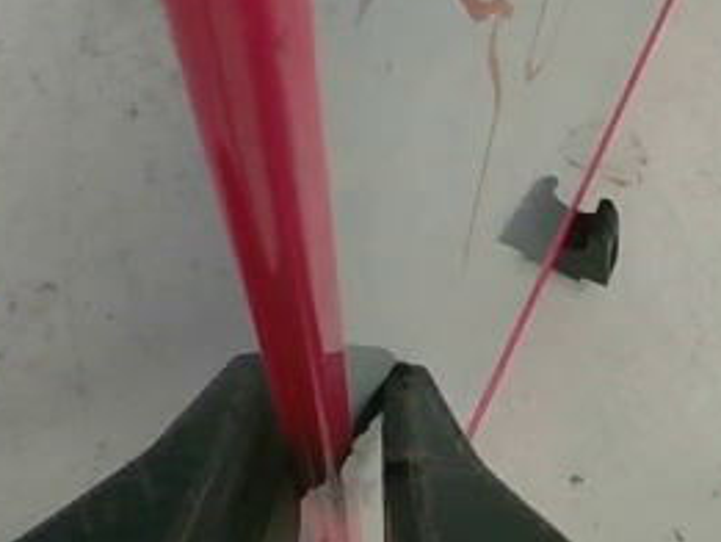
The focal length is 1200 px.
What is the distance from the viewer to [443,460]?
0.351ft

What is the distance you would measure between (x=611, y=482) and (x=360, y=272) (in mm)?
102

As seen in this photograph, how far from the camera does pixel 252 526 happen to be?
10.5 centimetres

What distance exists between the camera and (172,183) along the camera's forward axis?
12.64 inches

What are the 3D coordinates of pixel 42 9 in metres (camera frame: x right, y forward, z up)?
(-0.083, 0.314, 0.069)

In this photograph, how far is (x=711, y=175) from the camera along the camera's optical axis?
0.401 m

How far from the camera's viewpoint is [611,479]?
36.4cm

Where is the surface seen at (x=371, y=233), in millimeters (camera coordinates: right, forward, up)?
(3, 345, 11)

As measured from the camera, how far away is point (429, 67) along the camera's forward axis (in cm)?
36.1

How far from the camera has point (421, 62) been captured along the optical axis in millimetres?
361

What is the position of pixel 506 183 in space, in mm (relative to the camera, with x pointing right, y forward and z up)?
(45, 366, 27)

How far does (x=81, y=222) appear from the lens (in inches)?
12.17

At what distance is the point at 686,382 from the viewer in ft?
1.255
